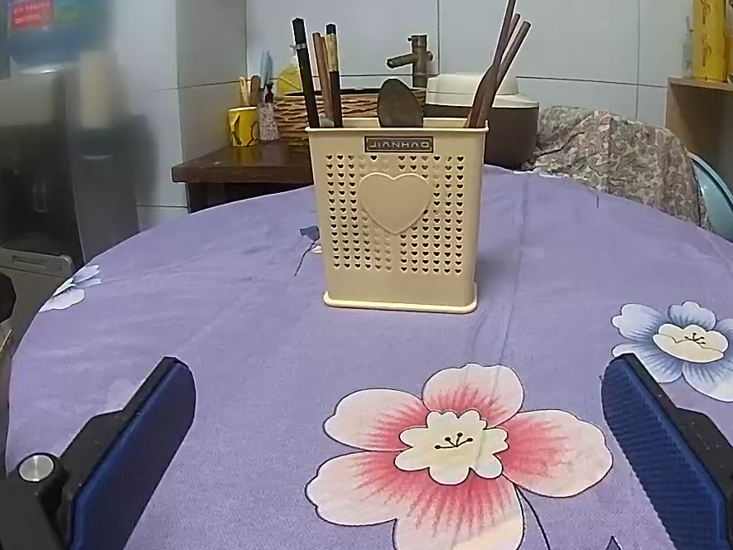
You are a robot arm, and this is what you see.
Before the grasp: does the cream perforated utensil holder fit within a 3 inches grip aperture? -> no
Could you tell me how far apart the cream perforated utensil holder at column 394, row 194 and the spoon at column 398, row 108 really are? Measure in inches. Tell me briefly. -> Approximately 2.9 inches.
